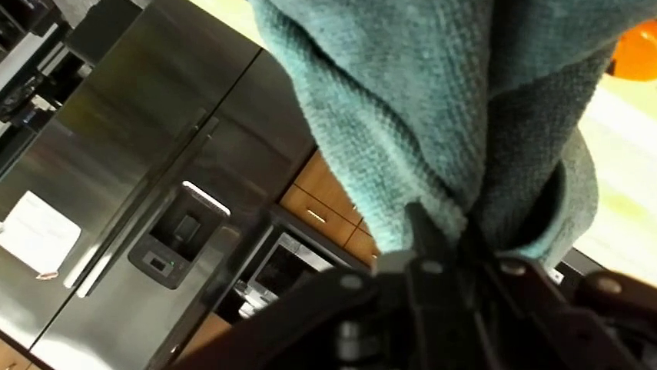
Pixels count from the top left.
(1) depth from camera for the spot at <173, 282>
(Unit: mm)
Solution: The camera is 2117 millimeters from the spot at <173, 282>.
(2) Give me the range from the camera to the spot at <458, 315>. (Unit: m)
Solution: Estimated at 0.102 meters.
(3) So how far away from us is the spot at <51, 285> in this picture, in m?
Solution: It's roughly 2.078 meters from the lens.
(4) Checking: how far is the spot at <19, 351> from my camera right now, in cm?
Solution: Looks like 226.3 centimeters.
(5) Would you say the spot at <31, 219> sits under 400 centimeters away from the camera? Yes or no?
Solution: yes
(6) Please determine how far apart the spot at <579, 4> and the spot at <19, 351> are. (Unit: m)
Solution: roughly 2.586 meters
